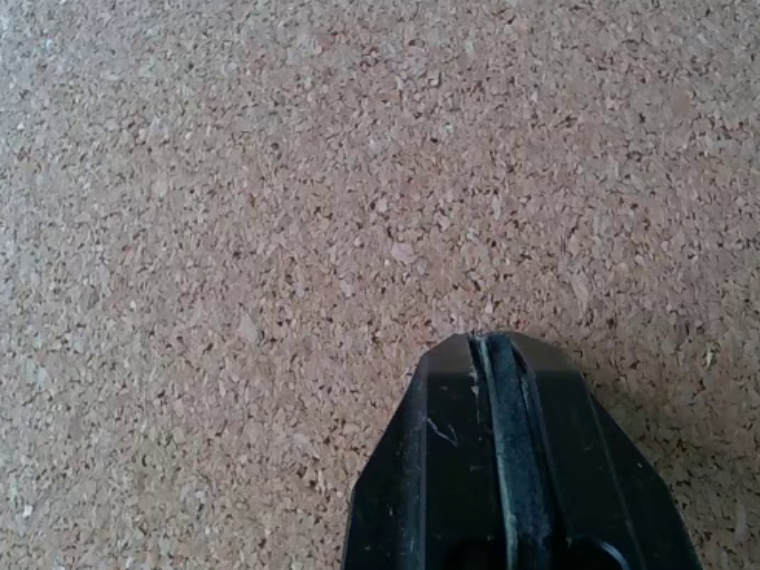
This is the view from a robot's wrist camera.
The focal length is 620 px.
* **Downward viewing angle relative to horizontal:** 68 degrees
